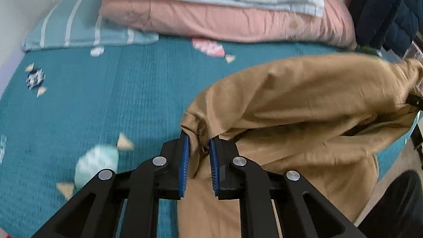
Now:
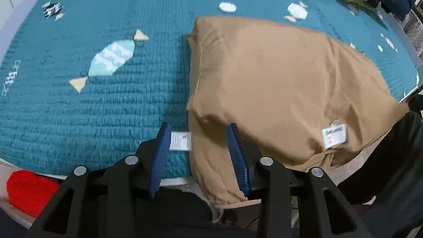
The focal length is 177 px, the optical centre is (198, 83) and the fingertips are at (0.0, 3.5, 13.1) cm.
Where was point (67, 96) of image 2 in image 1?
[57, 200]
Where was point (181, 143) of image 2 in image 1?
out of view
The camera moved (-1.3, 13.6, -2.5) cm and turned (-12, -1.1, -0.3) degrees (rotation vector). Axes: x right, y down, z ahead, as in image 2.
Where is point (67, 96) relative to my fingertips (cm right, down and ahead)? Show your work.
Match in image 1: (57, 200)
Lens distortion: too large to triangulate
Depth by eye ≈ 24.2 cm
Right of the camera ≈ -22.4 cm
Down from the camera ≈ 2.1 cm
Offset = (right, down, depth) − fingertips = (-22.4, 2.1, 24.2) − (0.0, 3.5, 13.1) = (-22.4, -1.4, 11.1) cm
Between the fingers? no
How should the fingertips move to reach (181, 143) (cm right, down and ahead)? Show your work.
Match in image 1: out of view, so can't triangulate
Depth by eye ≈ 22.4 cm
Right of the camera ≈ -2.2 cm
Down from the camera ≈ 7.9 cm
Offset = (right, down, depth) − fingertips = (-2.2, 7.9, 22.4) − (0.0, 3.5, 13.1) = (-2.2, 4.4, 9.3) cm
Between the fingers? no
